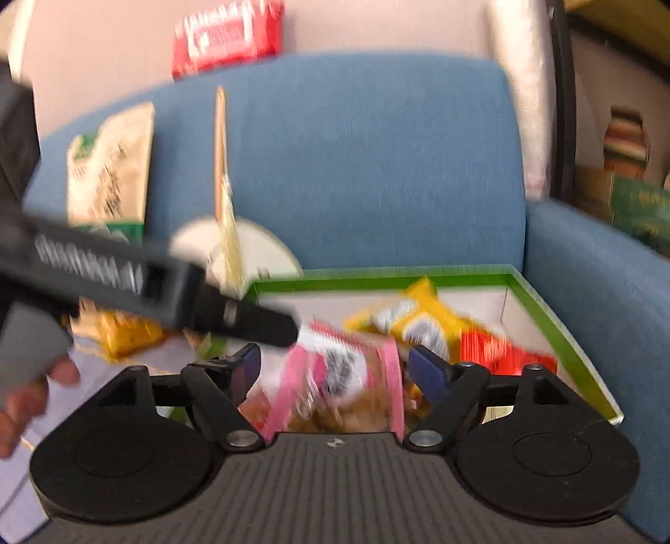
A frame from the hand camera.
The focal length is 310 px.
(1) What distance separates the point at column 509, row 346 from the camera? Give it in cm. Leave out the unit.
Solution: 16.2
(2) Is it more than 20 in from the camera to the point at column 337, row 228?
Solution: no
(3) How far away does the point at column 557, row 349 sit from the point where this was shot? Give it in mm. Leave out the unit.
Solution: 196
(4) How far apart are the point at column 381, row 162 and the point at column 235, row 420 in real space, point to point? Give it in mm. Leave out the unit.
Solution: 298
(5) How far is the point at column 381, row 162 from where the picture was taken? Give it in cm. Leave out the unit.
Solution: 31.0
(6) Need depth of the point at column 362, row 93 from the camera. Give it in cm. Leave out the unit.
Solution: 30.6
